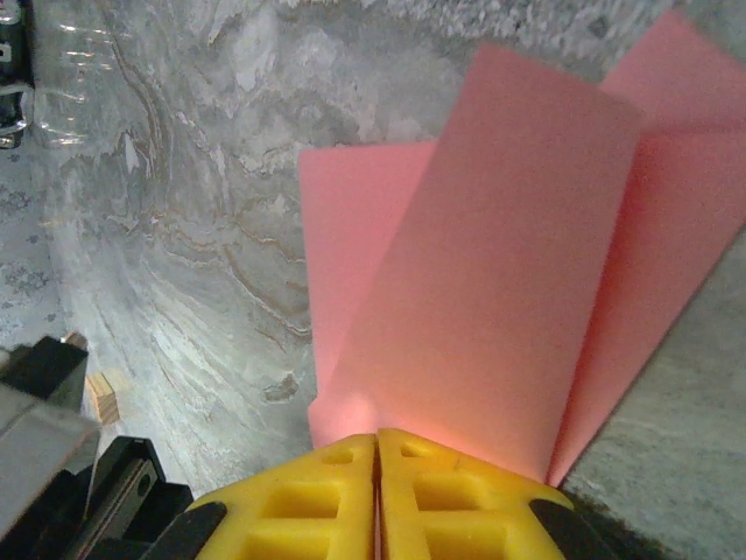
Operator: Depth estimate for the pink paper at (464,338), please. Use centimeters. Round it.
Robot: I'd estimate 7 centimeters.
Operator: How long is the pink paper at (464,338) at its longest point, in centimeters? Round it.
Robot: It comes to about 6 centimeters.
